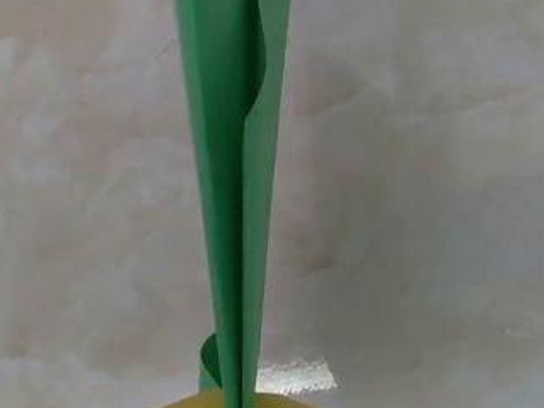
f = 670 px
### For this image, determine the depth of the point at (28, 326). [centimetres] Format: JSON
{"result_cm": 22.3}

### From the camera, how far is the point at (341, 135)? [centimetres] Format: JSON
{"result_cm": 18.9}

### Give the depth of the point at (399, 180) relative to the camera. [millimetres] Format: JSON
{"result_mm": 182}

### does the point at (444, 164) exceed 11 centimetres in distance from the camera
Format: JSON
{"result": true}

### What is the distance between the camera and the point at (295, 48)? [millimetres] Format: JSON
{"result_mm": 197}

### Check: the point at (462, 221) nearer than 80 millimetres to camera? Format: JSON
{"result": false}

